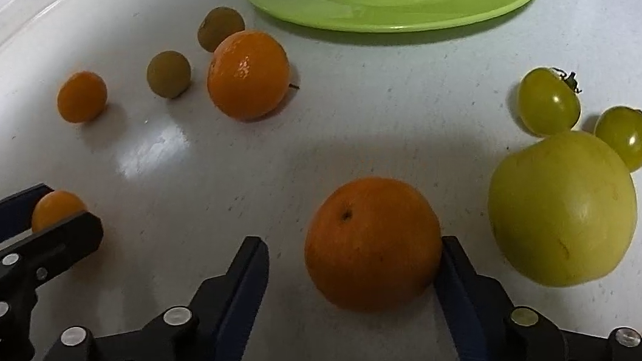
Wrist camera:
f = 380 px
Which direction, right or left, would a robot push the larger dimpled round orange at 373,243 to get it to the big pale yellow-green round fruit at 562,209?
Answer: Right
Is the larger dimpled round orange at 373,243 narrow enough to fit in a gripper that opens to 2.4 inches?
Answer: Yes
